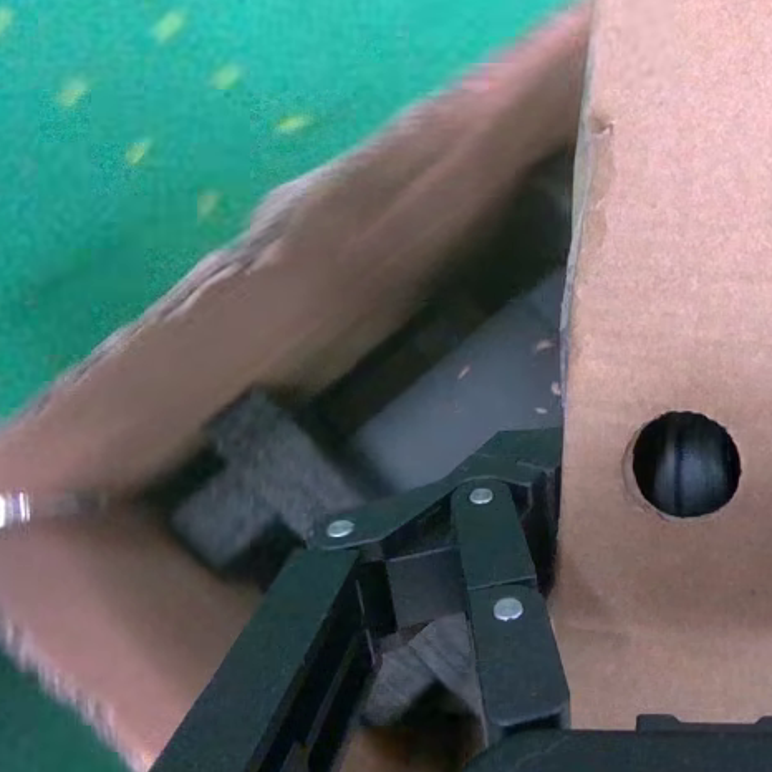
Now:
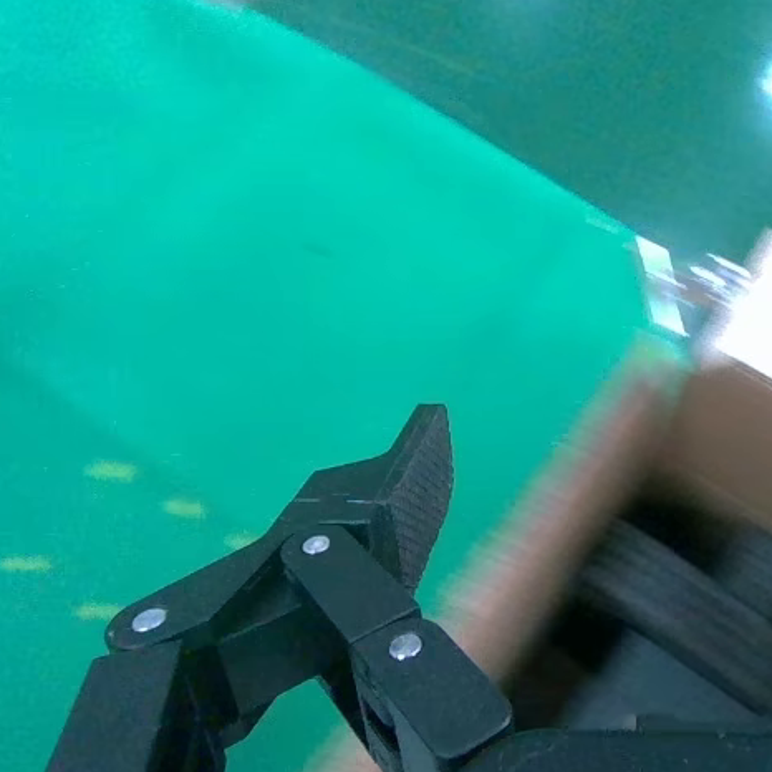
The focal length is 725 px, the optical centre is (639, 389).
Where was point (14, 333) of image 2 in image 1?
out of view
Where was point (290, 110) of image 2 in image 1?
out of view
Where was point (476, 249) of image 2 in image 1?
out of view
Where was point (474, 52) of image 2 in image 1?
out of view
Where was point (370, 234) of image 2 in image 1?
out of view
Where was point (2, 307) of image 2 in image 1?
out of view
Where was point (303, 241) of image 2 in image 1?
out of view
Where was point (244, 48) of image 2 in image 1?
out of view
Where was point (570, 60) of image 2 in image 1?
out of view
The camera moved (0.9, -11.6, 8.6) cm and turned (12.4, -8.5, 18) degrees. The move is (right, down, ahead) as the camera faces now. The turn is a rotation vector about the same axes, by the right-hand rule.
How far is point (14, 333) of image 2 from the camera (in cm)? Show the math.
In image 1: out of view, so can't triangulate
Depth by eye ≈ 51.2 cm
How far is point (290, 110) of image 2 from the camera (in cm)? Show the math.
In image 1: out of view, so can't triangulate
Depth by eye ≈ 56.4 cm
